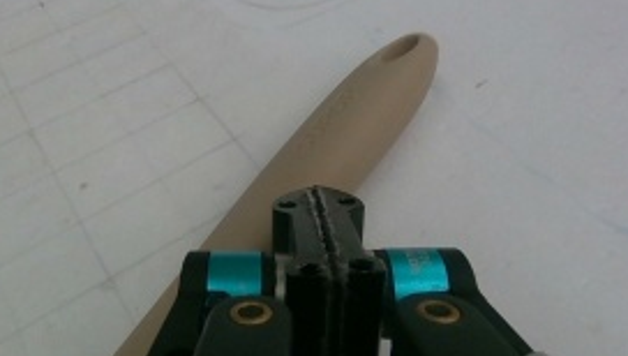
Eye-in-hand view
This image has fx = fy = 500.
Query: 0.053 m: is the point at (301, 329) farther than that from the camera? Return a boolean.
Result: true
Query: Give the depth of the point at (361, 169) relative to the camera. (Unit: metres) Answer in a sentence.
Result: Along the camera's viewing axis, the point at (361, 169) is 0.109 m out.
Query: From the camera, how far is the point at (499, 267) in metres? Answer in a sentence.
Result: The distance from the camera to the point at (499, 267) is 0.123 m.
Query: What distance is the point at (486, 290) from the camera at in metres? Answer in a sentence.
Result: The z-distance from the camera to the point at (486, 290) is 0.119 m.
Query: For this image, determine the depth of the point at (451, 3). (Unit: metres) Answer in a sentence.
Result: Along the camera's viewing axis, the point at (451, 3) is 0.182 m out.
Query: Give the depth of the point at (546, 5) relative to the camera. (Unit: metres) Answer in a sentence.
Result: The image puts the point at (546, 5) at a depth of 0.182 m.
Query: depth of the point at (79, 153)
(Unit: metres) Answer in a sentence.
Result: The image puts the point at (79, 153) at a depth of 0.138 m.
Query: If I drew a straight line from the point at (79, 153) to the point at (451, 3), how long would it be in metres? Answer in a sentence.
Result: The distance separating the point at (79, 153) and the point at (451, 3) is roughly 0.132 m.
